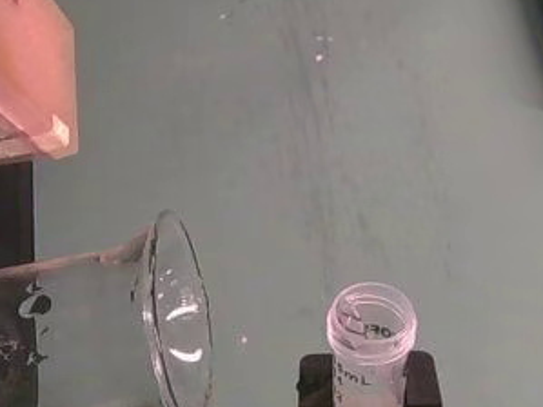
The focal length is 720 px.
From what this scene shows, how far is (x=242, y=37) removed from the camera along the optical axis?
0.863 m

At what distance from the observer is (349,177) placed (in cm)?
80.3

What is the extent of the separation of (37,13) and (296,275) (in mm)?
478

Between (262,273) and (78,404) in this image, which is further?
(262,273)

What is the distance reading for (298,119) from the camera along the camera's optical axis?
0.828 metres

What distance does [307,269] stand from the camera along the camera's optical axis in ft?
2.572

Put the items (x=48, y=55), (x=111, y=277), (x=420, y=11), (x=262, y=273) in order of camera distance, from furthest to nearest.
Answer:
1. (x=420, y=11)
2. (x=262, y=273)
3. (x=48, y=55)
4. (x=111, y=277)

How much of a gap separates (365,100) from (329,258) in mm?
189

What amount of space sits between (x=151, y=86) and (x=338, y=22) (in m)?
0.239

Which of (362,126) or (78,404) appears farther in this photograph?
(362,126)

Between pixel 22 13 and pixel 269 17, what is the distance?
550mm

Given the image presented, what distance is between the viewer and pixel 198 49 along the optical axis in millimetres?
866

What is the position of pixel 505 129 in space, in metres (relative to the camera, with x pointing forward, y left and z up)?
(0.793, -0.267, 0.084)

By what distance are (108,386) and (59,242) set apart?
2.385 ft

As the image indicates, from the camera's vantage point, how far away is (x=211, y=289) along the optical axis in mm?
795

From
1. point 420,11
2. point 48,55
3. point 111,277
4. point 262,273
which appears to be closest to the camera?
point 111,277

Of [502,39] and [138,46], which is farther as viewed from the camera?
[138,46]

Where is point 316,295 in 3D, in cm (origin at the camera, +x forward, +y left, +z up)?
(77.6, -5.0, -9.6)

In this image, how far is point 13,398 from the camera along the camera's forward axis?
0.143 meters

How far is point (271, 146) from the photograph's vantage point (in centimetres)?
82.5

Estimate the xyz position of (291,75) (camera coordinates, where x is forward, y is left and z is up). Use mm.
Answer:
(842, -24, 153)

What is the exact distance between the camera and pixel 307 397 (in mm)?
151

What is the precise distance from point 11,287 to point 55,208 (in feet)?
2.381
